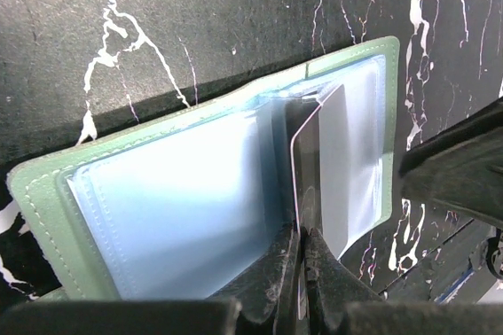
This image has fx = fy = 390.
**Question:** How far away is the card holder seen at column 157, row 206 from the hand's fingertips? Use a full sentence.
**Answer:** Right now, the card holder seen at column 157, row 206 is 55 millimetres from the gripper tips.

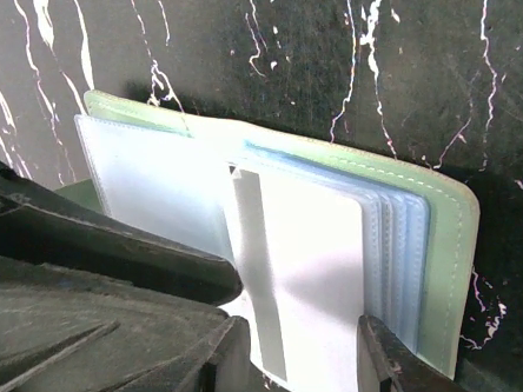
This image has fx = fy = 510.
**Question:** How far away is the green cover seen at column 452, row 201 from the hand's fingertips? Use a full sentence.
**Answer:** Right now, the green cover seen at column 452, row 201 is 57 millimetres from the gripper tips.

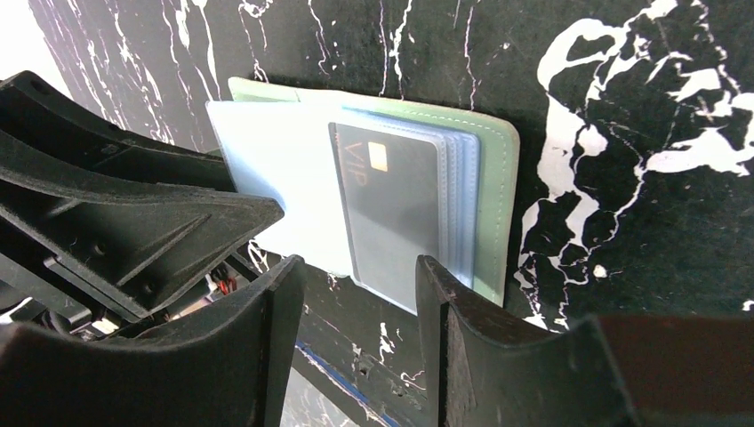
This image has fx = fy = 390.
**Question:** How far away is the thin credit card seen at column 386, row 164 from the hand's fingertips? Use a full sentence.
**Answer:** Right now, the thin credit card seen at column 386, row 164 is 40 millimetres from the gripper tips.

